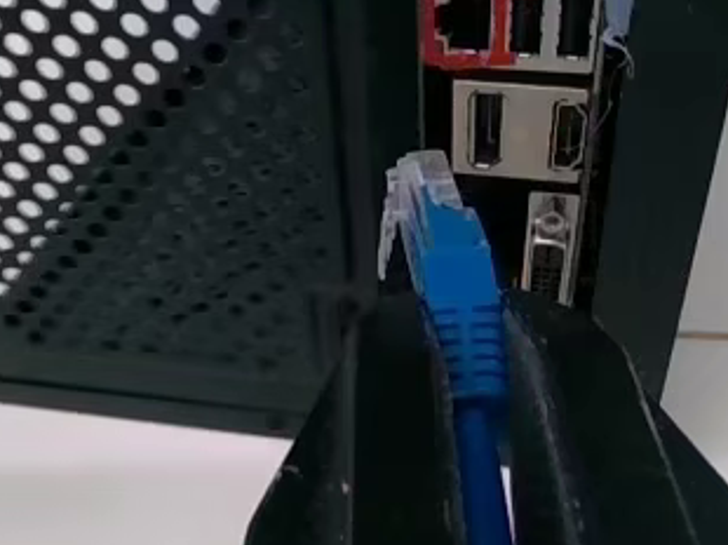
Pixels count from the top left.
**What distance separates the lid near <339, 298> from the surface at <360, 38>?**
I don't see the lid anywhere in the frame.

